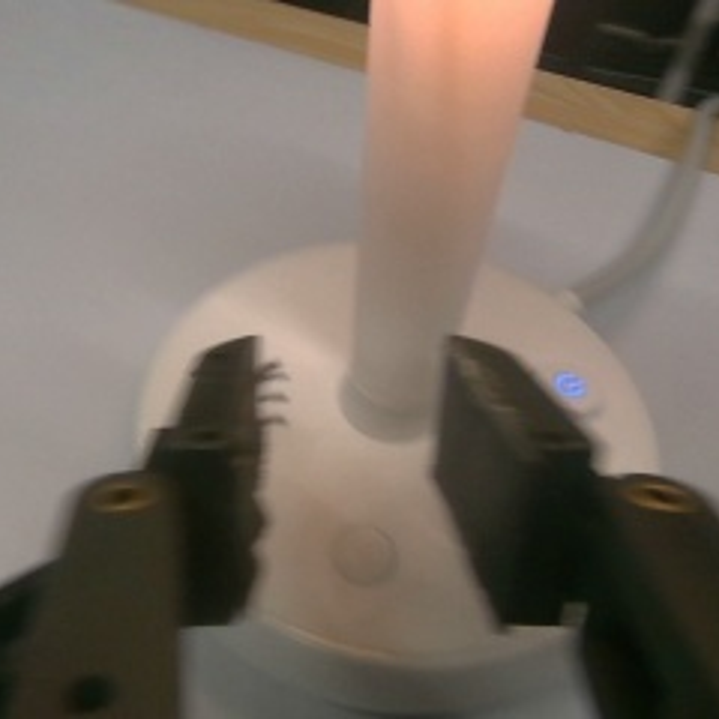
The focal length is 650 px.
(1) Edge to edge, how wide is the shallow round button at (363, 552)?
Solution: about 1.2 cm
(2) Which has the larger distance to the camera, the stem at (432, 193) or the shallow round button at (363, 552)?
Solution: the shallow round button
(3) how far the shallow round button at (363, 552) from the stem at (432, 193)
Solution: about 6.6 cm
